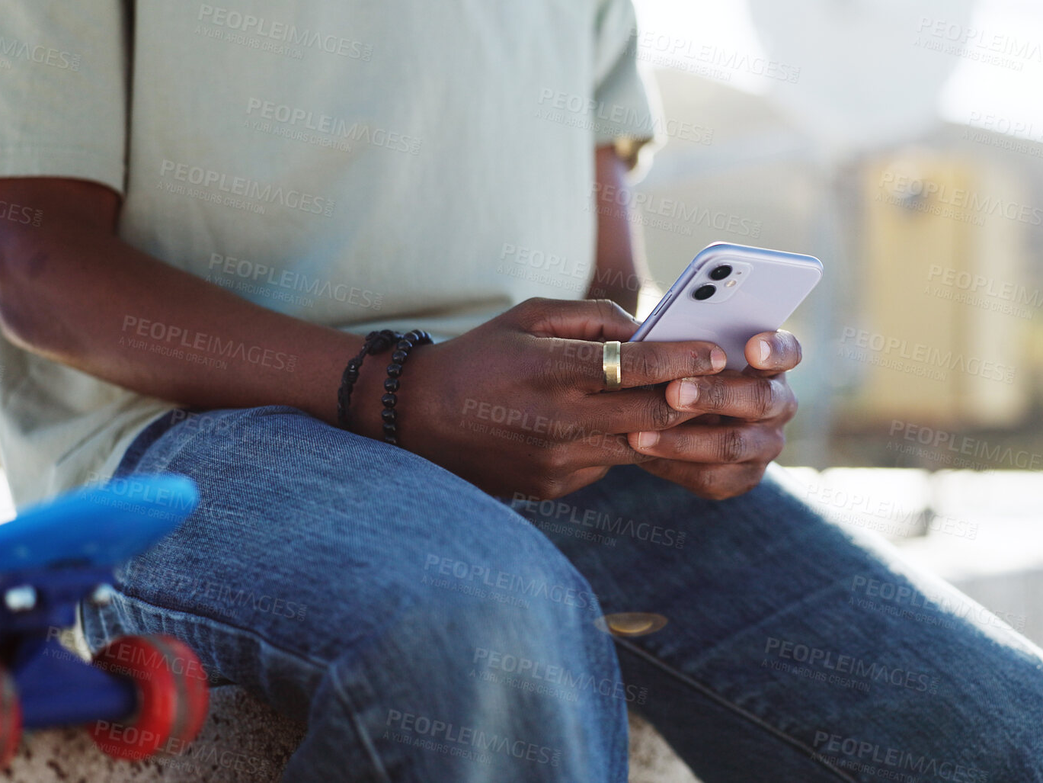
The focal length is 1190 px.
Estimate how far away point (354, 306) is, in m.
0.683
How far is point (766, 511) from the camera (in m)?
0.764
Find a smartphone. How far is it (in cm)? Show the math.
Position in the image: (731, 297)
Endpoints: (631, 339), (822, 264)
Apparent span = sqrt((822 - 631)**2 + (339 - 264)**2) = 205 px
Physical span ~ 10.5 cm
Distance = focal length * physical span / apparent span = 1190 * 10.5 / 205 = 61.0 cm
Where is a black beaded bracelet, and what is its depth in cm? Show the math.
Position in the image: (396, 380)
Endpoints: (382, 438), (414, 328)
Apparent span = sqrt((414 - 382)**2 + (438 - 328)**2) = 115 px
Physical span ~ 5.6 cm
Distance = focal length * physical span / apparent span = 1190 * 5.6 / 115 = 57.9 cm
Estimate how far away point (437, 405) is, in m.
0.581
